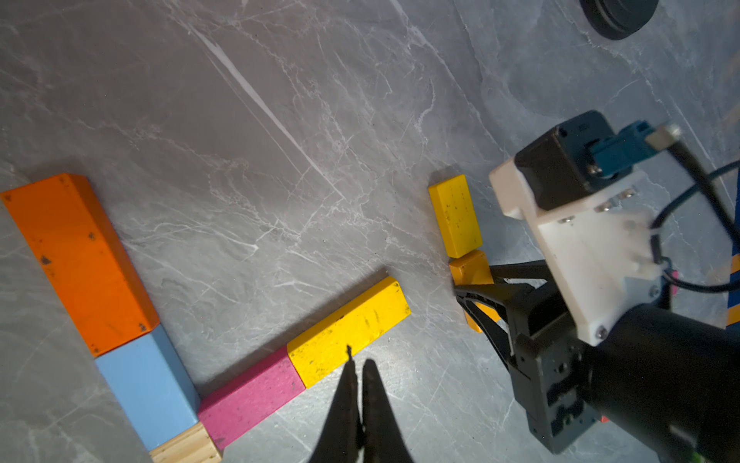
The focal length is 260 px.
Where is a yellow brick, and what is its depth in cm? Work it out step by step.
Pixel: (358, 323)
Edges: (295, 367), (402, 294)
Span in the image = √((402 − 295)² + (367 − 294)²) = 130 px
Real span ≈ 9.0 cm
Depth = focal length × real span ÷ span in the image = 260 × 9.0 ÷ 130 = 18.0 cm
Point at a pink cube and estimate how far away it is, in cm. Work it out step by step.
Pixel: (232, 410)
Edges: (237, 376), (265, 417)
Span in the image = √((265 − 237)² + (417 − 376)²) = 50 px
Real span ≈ 3.2 cm
Depth = focal length × real span ÷ span in the image = 260 × 3.2 ÷ 50 = 16.6 cm
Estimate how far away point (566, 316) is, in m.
0.14
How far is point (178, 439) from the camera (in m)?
0.16
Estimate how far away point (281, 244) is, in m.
0.18
